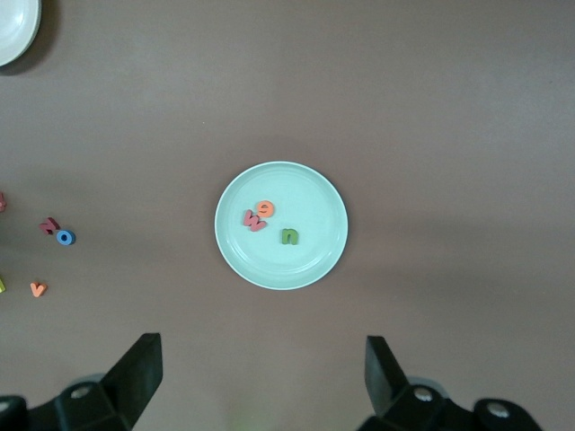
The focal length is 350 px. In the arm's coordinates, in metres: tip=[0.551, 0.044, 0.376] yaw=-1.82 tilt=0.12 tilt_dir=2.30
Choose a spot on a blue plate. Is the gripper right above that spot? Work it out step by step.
Blue plate: at (308, 204)
Where the gripper would land: (295, 204)
Gap right in the picture ~ 0.019 m
Gap up in the picture ~ 0.001 m
Picture right, in the arm's axes = (cos(yaw), sin(yaw)) = (cos(-1.82), sin(-1.82)) = (-0.247, -0.969)
Picture up, in the arm's axes = (-sin(yaw), cos(yaw)) = (0.969, -0.247)
Move = gap right * picture right + gap up * picture up = 0.019 * (-0.247, -0.969) + 0.001 * (0.969, -0.247) = (-0.004, -0.019) m
New position = tip + move = (0.551, 0.044) + (-0.004, -0.019) = (0.547, 0.025) m
Distance to move = sqrt((-0.004)**2 + (-0.019)**2) = 0.019 m
Lined up (within 0.02 m)? 0.019 < 0.02, so yes
